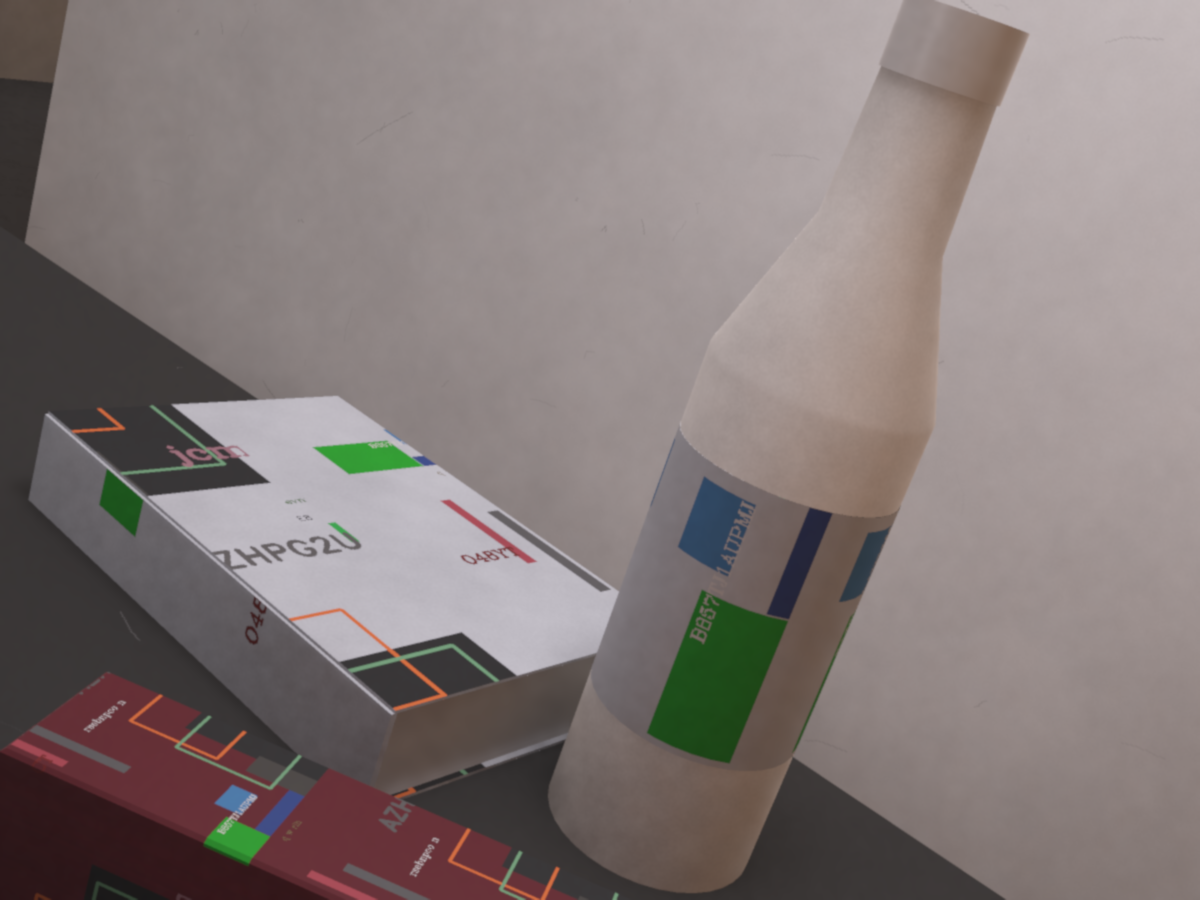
- what depth is the point at (23, 379) at
Answer in mm. A rough figure will do.
= 538
- how far away is the book @ (332, 580) from the camera in this shot
Answer in mm. A rough figure will do.
= 402
- Which has more distance from the camera: the point at (90, 545) or the bottle @ (783, 483)?
= point at (90, 545)
- What is the distance between the camera and the point at (416, 65)? Answer in mm. A rough figure will do.
= 791
